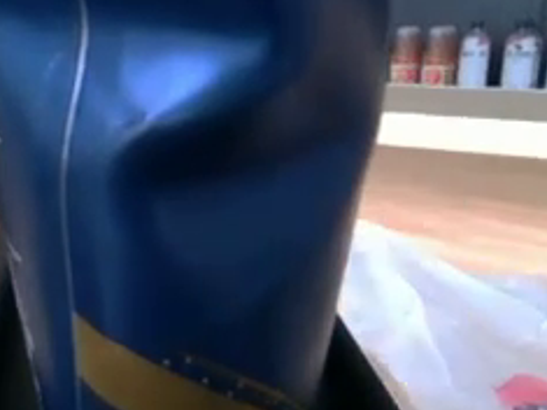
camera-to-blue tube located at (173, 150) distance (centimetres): 5.2
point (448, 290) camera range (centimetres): 36.0
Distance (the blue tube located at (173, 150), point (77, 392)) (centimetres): 2.3
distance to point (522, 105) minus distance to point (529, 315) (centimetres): 11.1
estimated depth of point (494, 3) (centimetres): 195.9
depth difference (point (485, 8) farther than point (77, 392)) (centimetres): 191.0
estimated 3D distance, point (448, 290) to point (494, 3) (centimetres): 172.7
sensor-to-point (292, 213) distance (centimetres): 5.8
